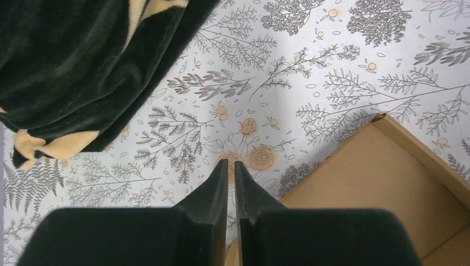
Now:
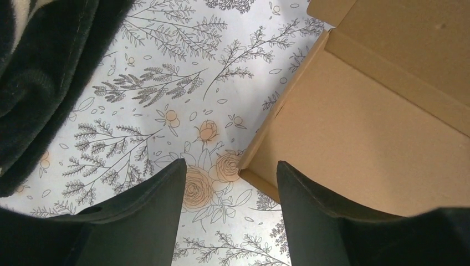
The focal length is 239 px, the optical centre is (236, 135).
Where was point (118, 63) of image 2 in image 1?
[188, 64]
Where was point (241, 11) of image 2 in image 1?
[290, 34]
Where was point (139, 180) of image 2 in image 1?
[190, 156]
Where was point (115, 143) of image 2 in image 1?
[176, 125]
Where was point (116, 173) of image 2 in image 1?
[174, 148]
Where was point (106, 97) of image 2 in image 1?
[175, 89]
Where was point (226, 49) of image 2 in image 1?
[273, 63]
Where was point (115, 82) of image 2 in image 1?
[183, 79]
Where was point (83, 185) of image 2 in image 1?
[149, 153]
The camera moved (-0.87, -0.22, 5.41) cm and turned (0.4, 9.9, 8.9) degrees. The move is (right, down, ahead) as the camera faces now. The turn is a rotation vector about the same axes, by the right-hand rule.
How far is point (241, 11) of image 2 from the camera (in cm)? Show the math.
In image 1: (290, 34)
Lens distortion: small
With the camera's turn undone = (290, 34) rotated by (-0.4, -9.9, -8.9) degrees = (232, 34)
Parallax in y = 34 - 11 = 23 px
Pixels from centre = 34 - 135 = -101 px
Depth = (focal length × move down - pixels from centre × move ahead) / parallax = (239 × (-0.22) - (-101) × 5.41) / 23 = (-52.58 - (-546.41)) / 23 = 493.83 / 23 = 21.5 cm
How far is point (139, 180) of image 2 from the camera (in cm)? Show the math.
In image 1: (190, 156)
Lens distortion: small
With the camera's turn undone = (190, 156) rotated by (-0.4, -9.9, -8.9) degrees = (150, 169)
Parallax in x = 150 - 139 = 11 px
Pixels from centre = 150 - 236 = -86 px
Depth = (focal length × move right - pixels from centre × move ahead) / parallax = (239 × (-0.87) - (-86) × 5.41) / 11 = (-207.93 - (-465.26)) / 11 = 257.33 / 11 = 23.4 cm
